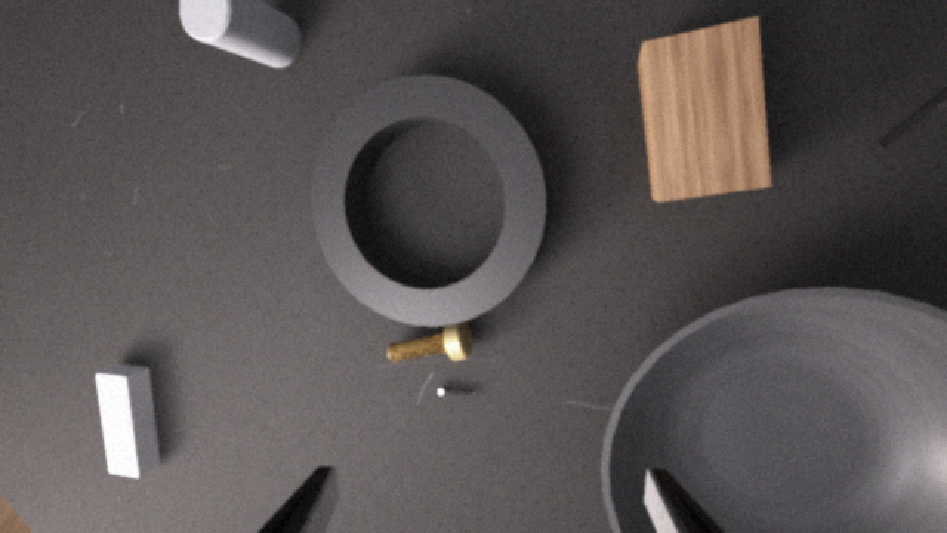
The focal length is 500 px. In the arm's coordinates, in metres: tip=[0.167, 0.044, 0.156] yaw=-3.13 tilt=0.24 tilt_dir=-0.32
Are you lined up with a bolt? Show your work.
Bolt: pixel (435, 344)
Where the gripper would land: (554, 319)
Gap right in the image ≈ -0.055 m
Gap up in the image ≈ -0.012 m
Image right, in the arm's axes = (cos(yaw), sin(yaw)) = (cos(-3.13), sin(-3.13)) = (-1.000, -0.012)
Image up, in the arm's axes = (-sin(yaw), cos(yaw)) = (0.012, -1.000)
Move = gap right · image right + gap up · image up = -0.055 · (-1.000, -0.012) + (-0.012) · (0.012, -1.000) = (0.055, 0.013) m
Goal = tip + move = (0.167, 0.044) + (0.055, 0.013) = (0.222, 0.057) m
Distance to move = √(0.055² + 0.013²) = 0.057 m
Lined up (within 0.02 m)? 0.057 ≥ 0.02, so no
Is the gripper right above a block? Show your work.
Block: pixel (705, 111)
Where the gripper would land: (554, 319)
Gap right in the image ≈ 0.056 m
Gap up in the image ≈ 0.089 m
Image right, in the arm's axes = (cos(yaw), sin(yaw)) = (cos(-3.13), sin(-3.13)) = (-1.000, -0.012)
Image up, in the arm's axes = (-sin(yaw), cos(yaw)) = (0.012, -1.000)
Move = gap right · image right + gap up · image up = 0.056 · (-1.000, -0.012) + 0.089 · (0.012, -1.000) = (-0.055, -0.090) m
Goal = tip + move = (0.167, 0.044) + (-0.055, -0.090) = (0.112, -0.046) m
Distance to move = √((-0.055)² + (-0.090)²) = 0.105 m
Lined up (within 0.02 m)? 0.105 ≥ 0.02, so no
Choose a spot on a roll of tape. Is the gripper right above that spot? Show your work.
Roll of tape: pixel (352, 178)
Where the gripper would land: (554, 319)
Gap right in the image ≈ -0.092 m
Gap up in the image ≈ 0.067 m
Image right, in the arm's axes = (cos(yaw), sin(yaw)) = (cos(-3.13), sin(-3.13)) = (-1.000, -0.012)
Image up, in the arm's axes = (-sin(yaw), cos(yaw)) = (0.012, -1.000)
Move = gap right · image right + gap up · image up = -0.092 · (-1.000, -0.012) + 0.067 · (0.012, -1.000) = (0.093, -0.066) m
Goal = tip + move = (0.167, 0.044) + (0.093, -0.066) = (0.260, -0.022) m
Distance to move = √(0.093² + (-0.066)²) = 0.114 m
Lined up (within 0.02 m)? 0.114 ≥ 0.02, so no
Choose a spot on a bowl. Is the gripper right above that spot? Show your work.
Bowl: pixel (792, 416)
Where the gripper would land: (554, 319)
Gap right in the image ≈ 0.104 m
Gap up in the image ≈ -0.035 m
Image right, in the arm's axes = (cos(yaw), sin(yaw)) = (cos(-3.13), sin(-3.13)) = (-1.000, -0.012)
Image up, in the arm's axes = (-sin(yaw), cos(yaw)) = (0.012, -1.000)
Move = gap right · image right + gap up · image up = 0.104 · (-1.000, -0.012) + (-0.035) · (0.012, -1.000) = (-0.104, 0.034) m
Goal = tip + move = (0.167, 0.044) + (-0.104, 0.034) = (0.063, 0.078) m
Distance to move = √((-0.104)² + 0.034²) = 0.109 m
Lined up (within 0.02 m)? 0.109 ≥ 0.02, so no
